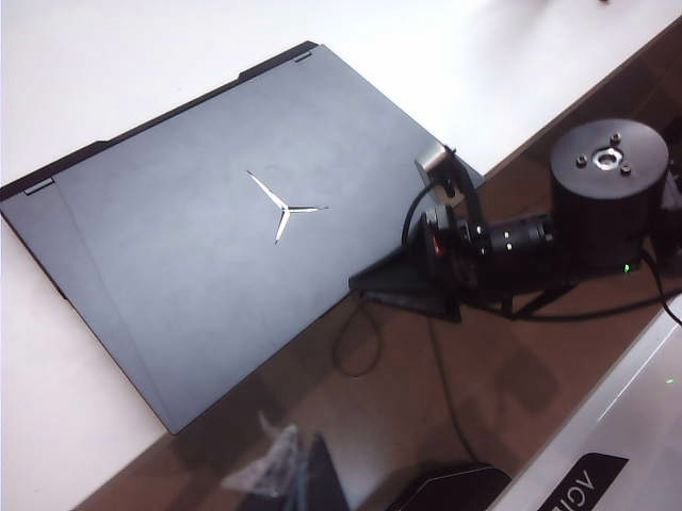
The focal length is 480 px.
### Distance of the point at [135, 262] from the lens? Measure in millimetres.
approx. 391 mm

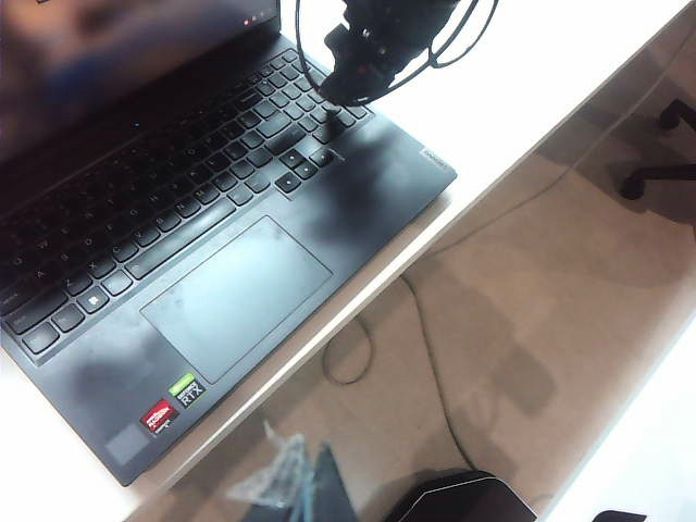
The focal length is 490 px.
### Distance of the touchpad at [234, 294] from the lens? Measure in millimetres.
approx. 366 mm

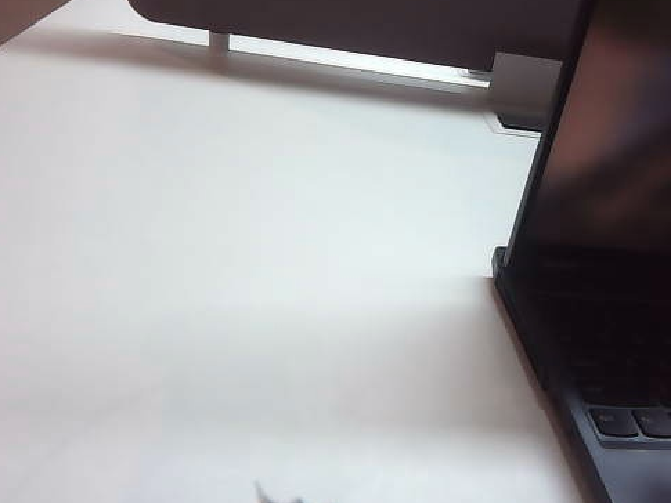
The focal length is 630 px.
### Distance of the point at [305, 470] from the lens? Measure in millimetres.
approx. 263 mm

